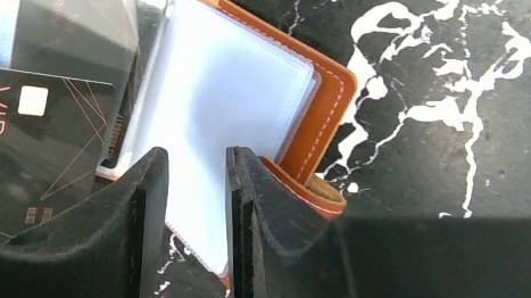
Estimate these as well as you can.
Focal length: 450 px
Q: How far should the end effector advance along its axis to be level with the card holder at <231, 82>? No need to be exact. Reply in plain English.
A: Projected onto the approach axis, the distance from the fingertips to the card holder at <231, 82> comes to 3 cm.
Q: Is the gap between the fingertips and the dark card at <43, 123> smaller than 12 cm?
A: Yep.
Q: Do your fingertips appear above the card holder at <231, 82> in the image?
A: Nope.
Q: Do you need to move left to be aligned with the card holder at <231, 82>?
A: Nope.
